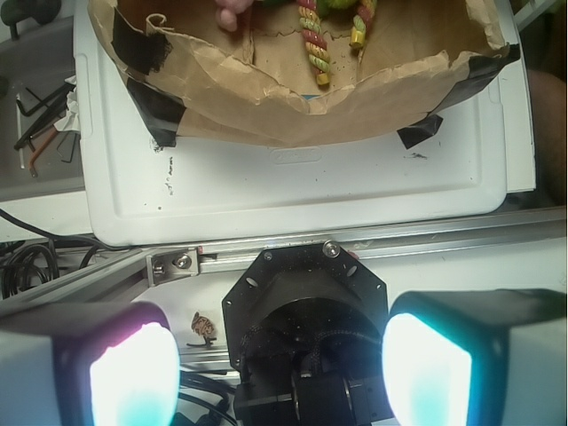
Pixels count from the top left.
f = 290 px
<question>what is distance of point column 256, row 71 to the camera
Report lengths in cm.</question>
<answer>around 15.2 centimetres</answer>
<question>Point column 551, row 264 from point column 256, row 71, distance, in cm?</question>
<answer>around 37.3 centimetres</answer>
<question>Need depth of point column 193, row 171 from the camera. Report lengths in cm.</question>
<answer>around 30.8 centimetres</answer>
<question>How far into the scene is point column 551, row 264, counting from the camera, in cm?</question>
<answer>around 29.5 centimetres</answer>
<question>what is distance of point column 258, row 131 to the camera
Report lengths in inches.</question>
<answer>around 7.5 inches</answer>
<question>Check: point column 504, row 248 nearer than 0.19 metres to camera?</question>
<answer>no</answer>
